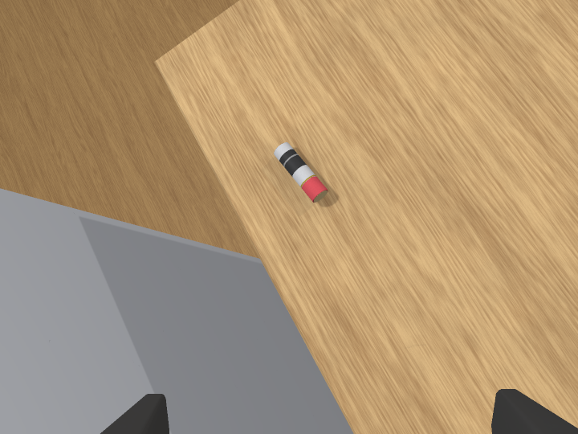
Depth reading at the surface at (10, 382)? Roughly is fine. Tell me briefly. About 39cm from the camera.
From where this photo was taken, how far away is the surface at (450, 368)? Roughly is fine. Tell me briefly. Estimated at 34cm.
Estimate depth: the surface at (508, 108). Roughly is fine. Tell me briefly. 36cm.
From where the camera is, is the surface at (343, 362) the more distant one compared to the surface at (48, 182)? no
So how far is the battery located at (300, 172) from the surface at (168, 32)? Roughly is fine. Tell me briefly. Somewhere around 126cm.
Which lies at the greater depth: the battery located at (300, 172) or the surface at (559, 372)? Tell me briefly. The battery located at (300, 172) sits farther back.
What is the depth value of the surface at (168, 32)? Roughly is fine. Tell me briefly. 147cm.
